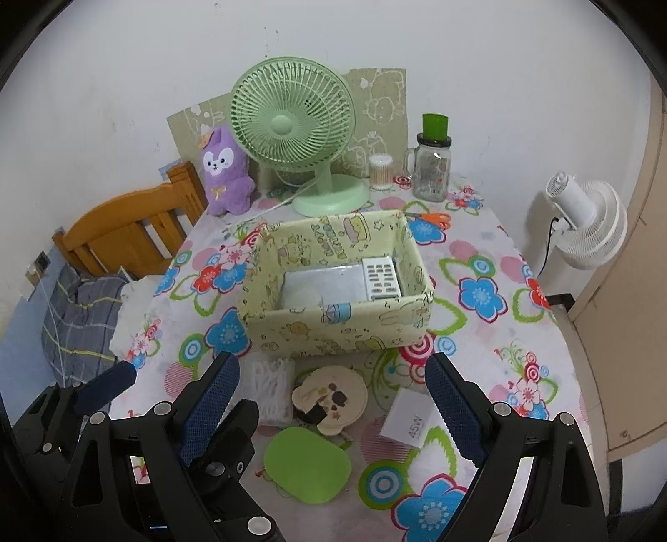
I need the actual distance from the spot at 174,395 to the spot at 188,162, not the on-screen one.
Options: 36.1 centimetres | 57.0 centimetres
57.0 centimetres
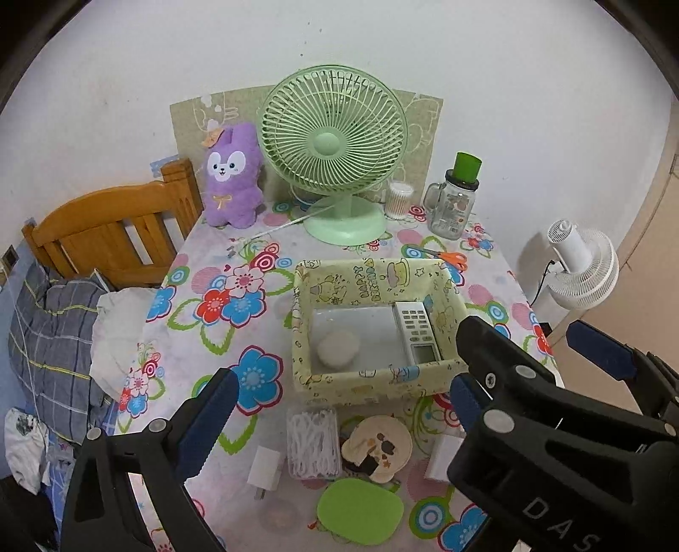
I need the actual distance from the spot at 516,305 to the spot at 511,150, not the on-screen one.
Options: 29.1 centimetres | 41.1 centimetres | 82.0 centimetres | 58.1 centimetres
41.1 centimetres
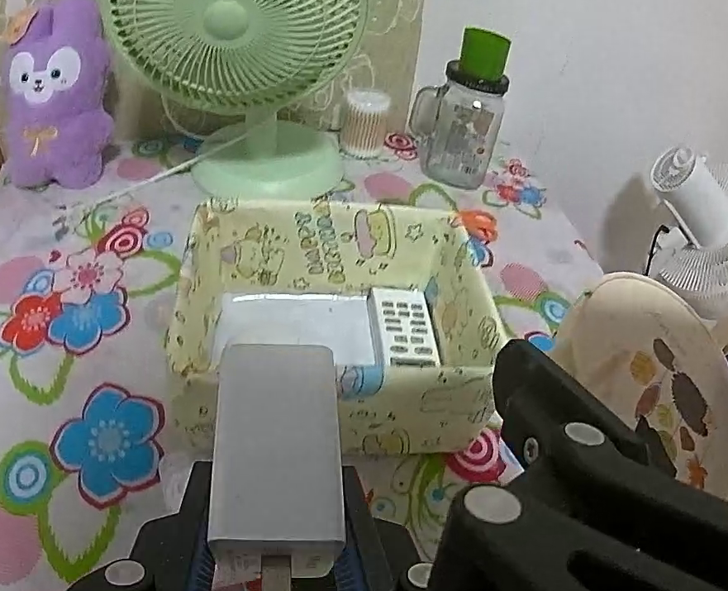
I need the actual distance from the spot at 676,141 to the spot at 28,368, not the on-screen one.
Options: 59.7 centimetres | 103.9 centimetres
103.9 centimetres
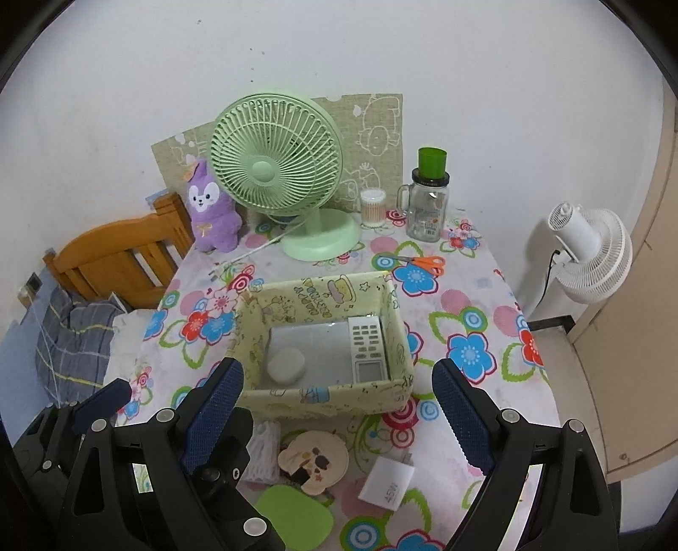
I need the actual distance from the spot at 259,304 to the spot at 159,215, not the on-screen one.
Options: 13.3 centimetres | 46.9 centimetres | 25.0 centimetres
46.9 centimetres
